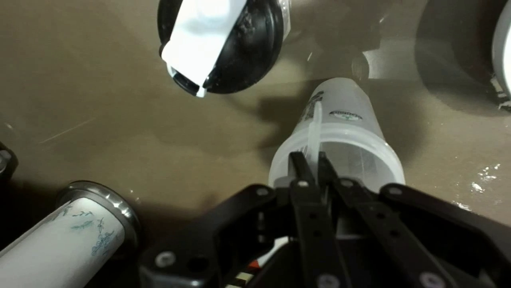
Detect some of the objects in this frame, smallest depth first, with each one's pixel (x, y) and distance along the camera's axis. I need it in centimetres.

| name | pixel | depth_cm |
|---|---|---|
| black lid container | [252, 47] | 20.3 |
| white floral cylinder | [68, 247] | 47.4 |

